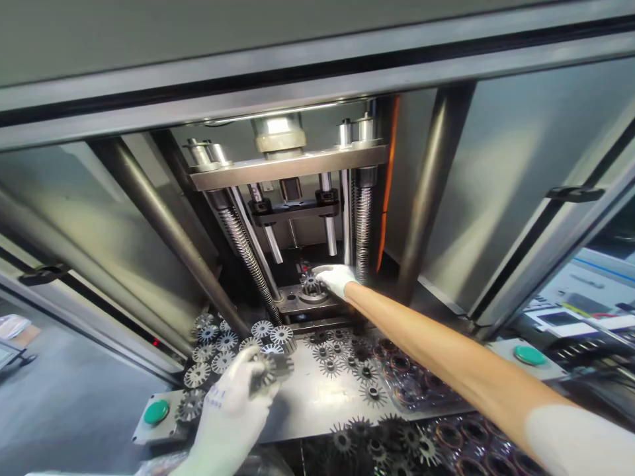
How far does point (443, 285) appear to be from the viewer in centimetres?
66.5

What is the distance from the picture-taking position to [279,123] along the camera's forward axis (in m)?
0.266

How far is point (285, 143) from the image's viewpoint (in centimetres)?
27.0

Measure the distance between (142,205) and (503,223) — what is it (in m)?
0.605

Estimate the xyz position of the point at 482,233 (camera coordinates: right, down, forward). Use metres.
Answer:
(0.340, -0.014, 0.492)

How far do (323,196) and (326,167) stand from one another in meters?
0.088

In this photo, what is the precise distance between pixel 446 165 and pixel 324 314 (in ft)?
1.675

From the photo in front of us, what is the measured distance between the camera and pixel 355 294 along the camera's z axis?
0.384 meters

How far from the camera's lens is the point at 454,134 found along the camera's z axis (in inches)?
10.34

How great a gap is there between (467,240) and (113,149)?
66.8 centimetres

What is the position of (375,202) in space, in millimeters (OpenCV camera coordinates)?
(127, -107, 496)

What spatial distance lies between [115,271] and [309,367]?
505 millimetres

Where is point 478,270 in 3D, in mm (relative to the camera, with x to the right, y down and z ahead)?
(365, 100, 541)

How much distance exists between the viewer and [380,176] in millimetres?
454

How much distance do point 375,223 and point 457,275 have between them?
291mm

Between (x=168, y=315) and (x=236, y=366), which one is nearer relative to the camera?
(x=236, y=366)

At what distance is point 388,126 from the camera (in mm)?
391

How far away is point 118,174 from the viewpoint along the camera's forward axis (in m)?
0.202

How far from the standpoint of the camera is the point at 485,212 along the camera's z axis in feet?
1.543
